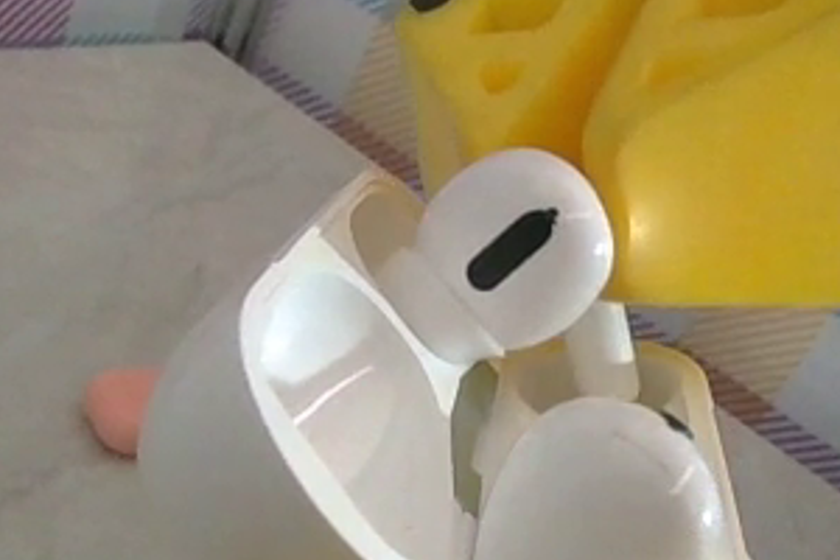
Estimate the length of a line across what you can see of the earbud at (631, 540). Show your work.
True size ≈ 1.4 cm
Edges: (480, 529), (720, 547)
Apparent size = sqrt((720 - 480)^2 + (547 - 529)^2) = 241 px
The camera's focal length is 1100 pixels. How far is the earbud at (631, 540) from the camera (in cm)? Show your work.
Distance from the camera = focal length * true size / apparent size = 1100 * 1.4 / 241 = 6.4 cm
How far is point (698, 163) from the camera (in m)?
0.094
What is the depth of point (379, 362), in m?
0.072
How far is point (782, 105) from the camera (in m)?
0.095
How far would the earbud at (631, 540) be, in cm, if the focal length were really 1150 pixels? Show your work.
Distance from the camera = focal length * true size / apparent size = 1150 * 1.4 / 241 = 6.7 cm
